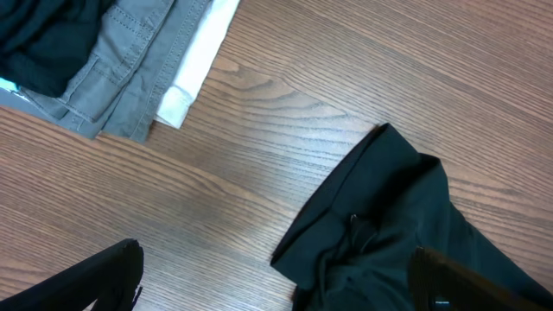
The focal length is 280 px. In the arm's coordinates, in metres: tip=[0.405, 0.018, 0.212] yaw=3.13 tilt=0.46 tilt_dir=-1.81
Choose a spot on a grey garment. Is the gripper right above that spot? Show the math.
Grey garment: pixel (108, 103)
Going straight down, the gripper lands at: (254, 184)
Gap right in the picture ~ -0.128 m
Gap up in the picture ~ 0.077 m
Picture right, in the arm's axes = (cos(yaw), sin(yaw)) = (cos(3.13), sin(3.13)) = (-1.000, 0.012)
Picture up, in the arm's axes = (-sin(yaw), cos(yaw)) = (-0.012, -1.000)
Move = gap right * picture right + gap up * picture up = -0.128 * (-1.000, 0.012) + 0.077 * (-0.012, -1.000) = (0.127, -0.079) m
New position = tip + move = (0.405, 0.018) + (0.127, -0.079) = (0.532, -0.061) m
Length of the move = sqrt(0.127**2 + (-0.079)**2) = 0.150 m
Lined up (within 0.02 m)? 0.150 >= 0.02, so no
